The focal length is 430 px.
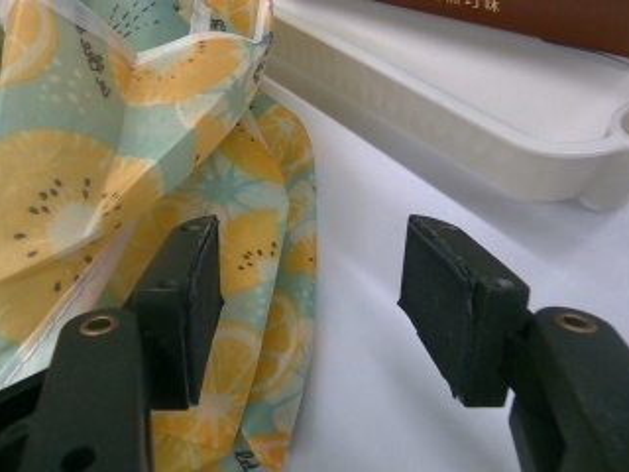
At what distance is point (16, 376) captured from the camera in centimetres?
7.3

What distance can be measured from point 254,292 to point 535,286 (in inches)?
3.71

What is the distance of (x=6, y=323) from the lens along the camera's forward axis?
7.9cm

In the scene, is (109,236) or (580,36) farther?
(580,36)

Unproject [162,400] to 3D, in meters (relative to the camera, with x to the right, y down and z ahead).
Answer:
(-0.027, 0.029, 0.074)

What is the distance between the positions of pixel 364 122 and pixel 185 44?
94 mm

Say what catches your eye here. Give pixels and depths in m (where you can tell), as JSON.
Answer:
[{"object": "brown box", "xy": [541, 20]}, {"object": "fruit-print cloth bag", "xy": [67, 197], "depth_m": 0.087}]

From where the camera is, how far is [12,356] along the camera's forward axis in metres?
0.078

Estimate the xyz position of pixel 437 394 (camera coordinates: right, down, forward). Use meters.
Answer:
(0.040, 0.052, 0.142)

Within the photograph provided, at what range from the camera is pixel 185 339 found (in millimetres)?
71

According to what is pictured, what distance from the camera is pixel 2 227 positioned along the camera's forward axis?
7.9 centimetres

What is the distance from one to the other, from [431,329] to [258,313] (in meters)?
0.056

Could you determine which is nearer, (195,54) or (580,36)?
(195,54)

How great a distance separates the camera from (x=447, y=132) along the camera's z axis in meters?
0.155

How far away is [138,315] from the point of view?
0.069 meters

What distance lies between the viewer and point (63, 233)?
0.277 ft

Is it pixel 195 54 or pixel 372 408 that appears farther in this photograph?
pixel 372 408

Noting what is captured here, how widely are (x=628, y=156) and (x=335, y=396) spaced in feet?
0.376
